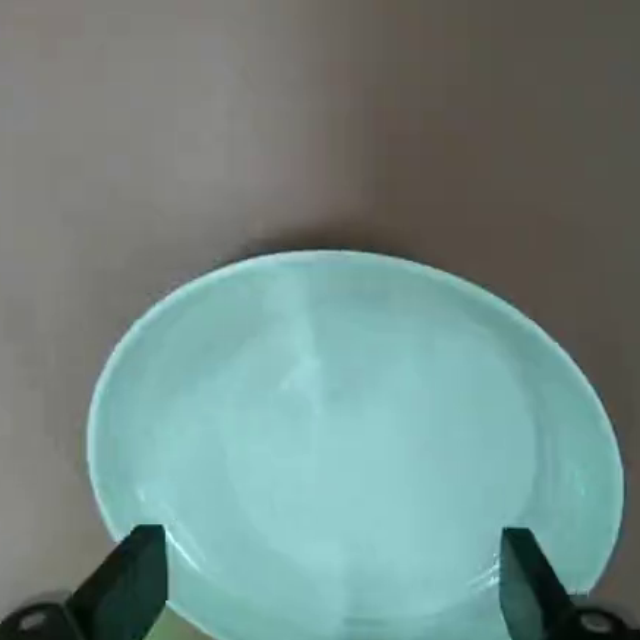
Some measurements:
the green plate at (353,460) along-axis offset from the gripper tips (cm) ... 7
